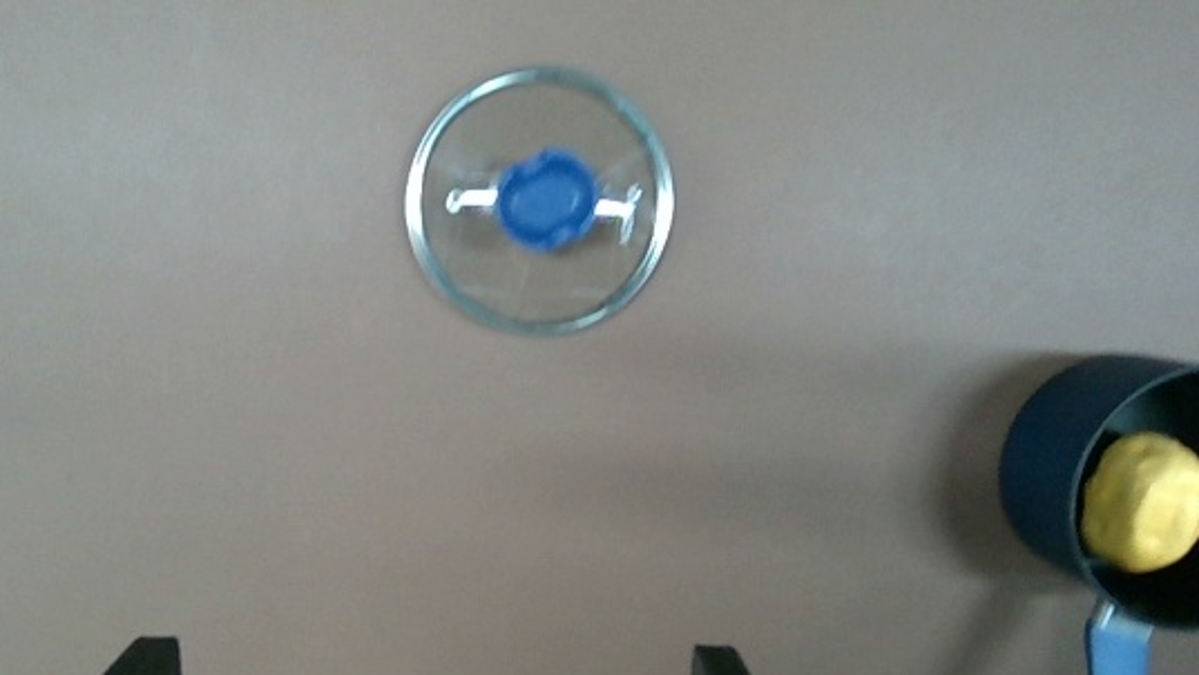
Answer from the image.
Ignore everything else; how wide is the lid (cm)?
about 17.6 centimetres
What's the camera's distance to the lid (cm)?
about 51.9 centimetres
